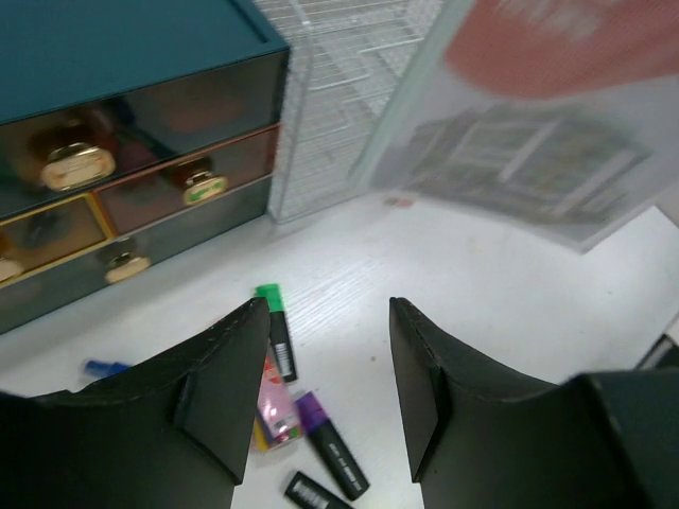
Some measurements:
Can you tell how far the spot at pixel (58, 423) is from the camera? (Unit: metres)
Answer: 0.045 m
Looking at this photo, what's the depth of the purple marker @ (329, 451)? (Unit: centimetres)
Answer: 38.7 cm
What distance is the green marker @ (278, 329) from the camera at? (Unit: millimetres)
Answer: 427 mm
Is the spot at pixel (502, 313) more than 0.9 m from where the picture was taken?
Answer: no
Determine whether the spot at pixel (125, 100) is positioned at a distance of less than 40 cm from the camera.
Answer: yes
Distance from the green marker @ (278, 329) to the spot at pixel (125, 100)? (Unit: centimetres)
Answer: 25.1 cm
